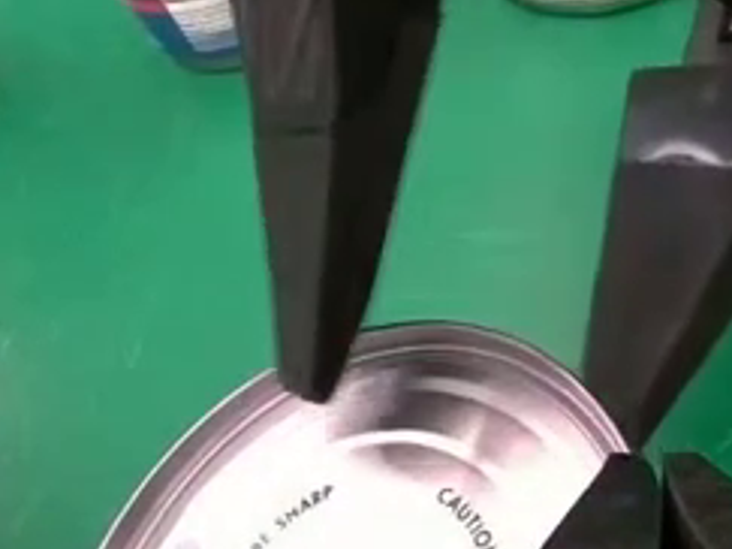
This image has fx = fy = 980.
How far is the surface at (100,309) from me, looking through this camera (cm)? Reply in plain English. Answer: Looking through the camera, the surface at (100,309) is about 28.9 centimeters away.
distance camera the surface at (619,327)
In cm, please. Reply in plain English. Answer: In this image, the depth of the surface at (619,327) is roughly 16.2 centimeters.
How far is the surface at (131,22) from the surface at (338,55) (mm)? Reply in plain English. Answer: The surface at (131,22) and the surface at (338,55) are 290 millimeters apart.
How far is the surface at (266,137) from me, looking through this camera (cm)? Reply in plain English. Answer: The z-distance from the camera to the surface at (266,137) is 13.4 centimeters.
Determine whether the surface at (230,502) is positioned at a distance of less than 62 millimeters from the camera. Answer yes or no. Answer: no
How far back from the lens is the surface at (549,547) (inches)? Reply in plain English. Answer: Relative to the camera, the surface at (549,547) sits at a depth of 3.1 inches.
